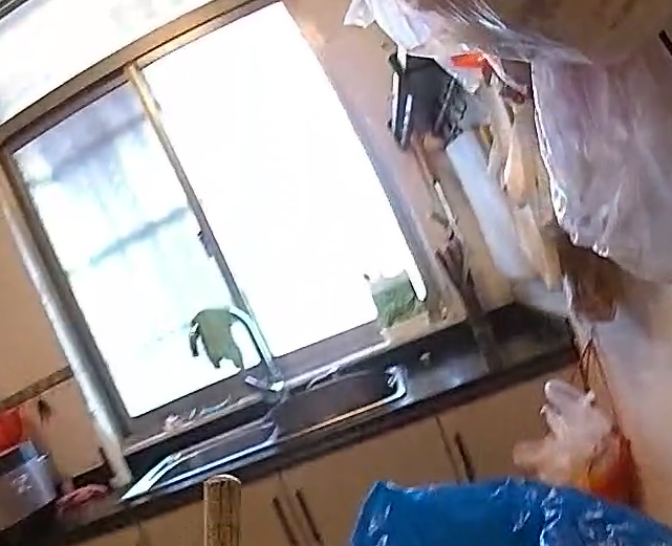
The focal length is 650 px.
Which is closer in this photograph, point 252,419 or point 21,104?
point 252,419

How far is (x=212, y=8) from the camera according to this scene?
78.67 inches

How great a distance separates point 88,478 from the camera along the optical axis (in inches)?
73.00

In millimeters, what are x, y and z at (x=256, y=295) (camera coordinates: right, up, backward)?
(-244, -68, -1986)

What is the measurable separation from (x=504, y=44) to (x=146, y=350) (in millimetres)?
1803

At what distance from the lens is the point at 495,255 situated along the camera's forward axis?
164.7 centimetres

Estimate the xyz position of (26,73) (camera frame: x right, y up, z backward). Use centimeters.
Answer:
(-104.5, 79.4, -209.0)

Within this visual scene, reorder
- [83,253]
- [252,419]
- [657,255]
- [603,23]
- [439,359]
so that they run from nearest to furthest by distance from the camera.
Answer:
[603,23]
[657,255]
[439,359]
[252,419]
[83,253]

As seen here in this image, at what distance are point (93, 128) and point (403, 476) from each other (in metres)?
1.536

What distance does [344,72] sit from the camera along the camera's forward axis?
1.878 meters

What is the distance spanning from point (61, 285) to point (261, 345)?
29.58 inches

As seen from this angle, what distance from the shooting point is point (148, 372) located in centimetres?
204.3

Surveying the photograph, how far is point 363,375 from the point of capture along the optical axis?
1553 mm

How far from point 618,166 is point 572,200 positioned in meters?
0.054

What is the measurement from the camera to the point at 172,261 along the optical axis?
80.38 inches

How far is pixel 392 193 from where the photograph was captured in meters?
1.885

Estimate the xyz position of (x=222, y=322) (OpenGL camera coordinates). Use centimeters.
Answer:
(-30.4, -13.2, -172.4)

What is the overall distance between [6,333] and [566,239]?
1.774 m

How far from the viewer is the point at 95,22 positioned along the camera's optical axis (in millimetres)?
2077

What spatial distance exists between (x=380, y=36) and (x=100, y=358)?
54.37 inches

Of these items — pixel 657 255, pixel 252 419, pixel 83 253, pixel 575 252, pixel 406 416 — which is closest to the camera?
pixel 657 255

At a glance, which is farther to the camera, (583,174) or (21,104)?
(21,104)

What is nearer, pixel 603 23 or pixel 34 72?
pixel 603 23
